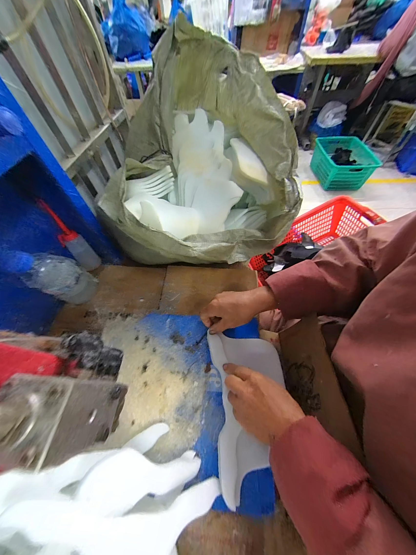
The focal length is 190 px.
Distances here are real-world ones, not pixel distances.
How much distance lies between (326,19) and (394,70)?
77.1cm

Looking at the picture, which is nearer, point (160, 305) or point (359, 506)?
point (359, 506)

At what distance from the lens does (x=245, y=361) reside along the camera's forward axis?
0.378m

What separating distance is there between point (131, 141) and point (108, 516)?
2.585ft

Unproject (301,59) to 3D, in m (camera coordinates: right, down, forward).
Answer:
(0.776, -1.812, 1.542)

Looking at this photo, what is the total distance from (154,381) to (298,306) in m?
0.308

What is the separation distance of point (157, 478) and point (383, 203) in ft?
7.363

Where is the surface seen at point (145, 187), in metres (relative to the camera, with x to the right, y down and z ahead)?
(-0.182, -0.265, 0.546)

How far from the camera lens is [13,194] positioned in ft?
1.154

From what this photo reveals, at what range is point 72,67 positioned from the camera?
50.8 centimetres

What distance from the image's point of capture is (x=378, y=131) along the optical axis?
1.873m

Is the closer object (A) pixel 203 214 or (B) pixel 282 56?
(A) pixel 203 214

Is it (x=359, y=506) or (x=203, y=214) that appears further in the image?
(x=203, y=214)

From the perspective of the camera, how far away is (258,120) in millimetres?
518

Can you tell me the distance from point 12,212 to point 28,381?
1.391 ft

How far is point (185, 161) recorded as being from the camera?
55.4cm

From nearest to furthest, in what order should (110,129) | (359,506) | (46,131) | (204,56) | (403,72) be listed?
1. (359,506)
2. (46,131)
3. (204,56)
4. (110,129)
5. (403,72)

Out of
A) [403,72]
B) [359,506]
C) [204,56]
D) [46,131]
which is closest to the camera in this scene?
[359,506]

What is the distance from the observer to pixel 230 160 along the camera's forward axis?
52.2 centimetres

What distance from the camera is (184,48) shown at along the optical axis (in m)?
0.512

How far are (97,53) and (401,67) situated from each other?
7.537 feet

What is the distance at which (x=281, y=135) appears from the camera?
1.680 ft

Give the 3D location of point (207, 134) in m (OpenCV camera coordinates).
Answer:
(0.000, -0.412, 0.537)
